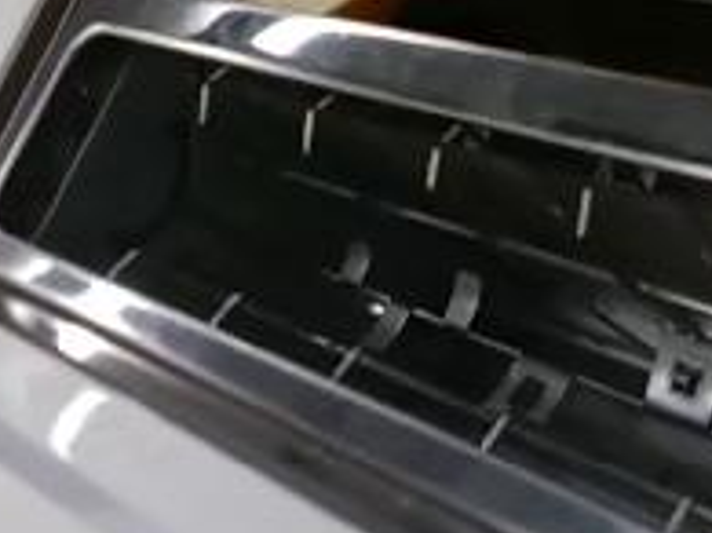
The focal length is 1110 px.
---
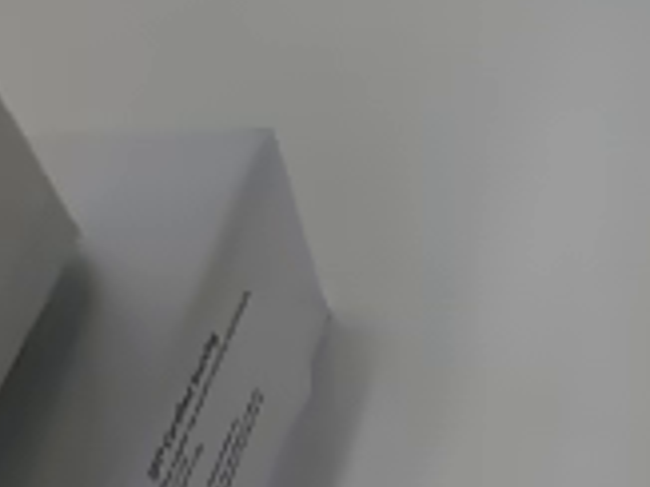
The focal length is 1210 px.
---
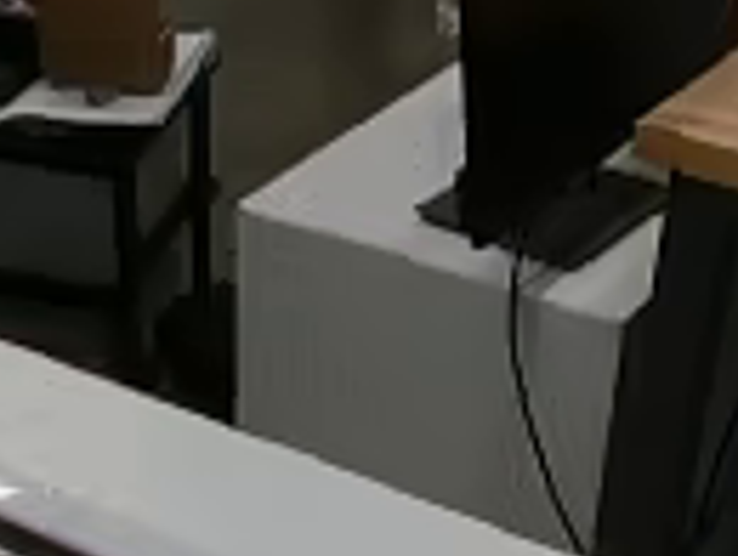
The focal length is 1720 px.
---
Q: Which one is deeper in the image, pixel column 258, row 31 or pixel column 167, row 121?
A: Pixel column 258, row 31.
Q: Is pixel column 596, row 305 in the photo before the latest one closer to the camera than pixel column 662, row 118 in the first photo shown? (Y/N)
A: N.
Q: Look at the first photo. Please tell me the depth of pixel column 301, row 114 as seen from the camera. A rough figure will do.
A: 18 cm.
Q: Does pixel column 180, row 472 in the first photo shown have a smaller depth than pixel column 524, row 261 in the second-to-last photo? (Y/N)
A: Y.
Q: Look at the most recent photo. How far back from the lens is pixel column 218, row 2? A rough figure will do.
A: 363 cm.
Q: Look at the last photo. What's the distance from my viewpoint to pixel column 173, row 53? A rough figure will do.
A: 212 cm.
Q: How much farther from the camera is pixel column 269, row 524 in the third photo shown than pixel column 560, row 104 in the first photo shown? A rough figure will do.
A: 56 cm.
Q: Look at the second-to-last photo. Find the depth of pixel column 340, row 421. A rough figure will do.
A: 26 cm.
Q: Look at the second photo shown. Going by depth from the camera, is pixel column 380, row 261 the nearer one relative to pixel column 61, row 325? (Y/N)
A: N.
